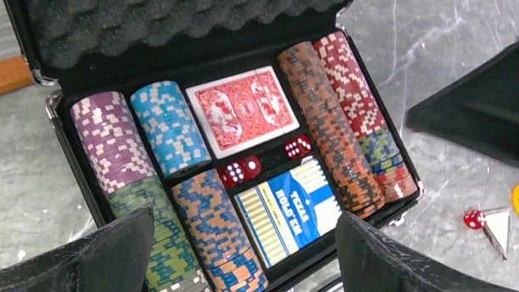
Measure how far the red die near [232, 170] is from the gripper's fingertips. Round it.
15 cm
